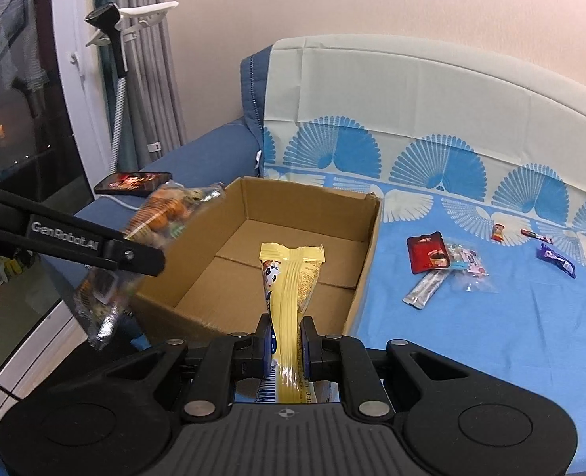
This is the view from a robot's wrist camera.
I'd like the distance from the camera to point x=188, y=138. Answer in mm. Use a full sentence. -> Looking through the camera, point x=188, y=138 is about 1196 millimetres away.
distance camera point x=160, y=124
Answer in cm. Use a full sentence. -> The depth of point x=160, y=124 is 101.8 centimetres.
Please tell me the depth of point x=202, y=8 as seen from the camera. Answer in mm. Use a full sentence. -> Point x=202, y=8 has a depth from the camera of 827 millimetres.
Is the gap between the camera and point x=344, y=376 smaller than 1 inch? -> no
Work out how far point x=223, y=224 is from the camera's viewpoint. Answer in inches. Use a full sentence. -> Along the camera's viewing axis, point x=223, y=224 is 22.0 inches out.
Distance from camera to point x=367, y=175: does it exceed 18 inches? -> yes
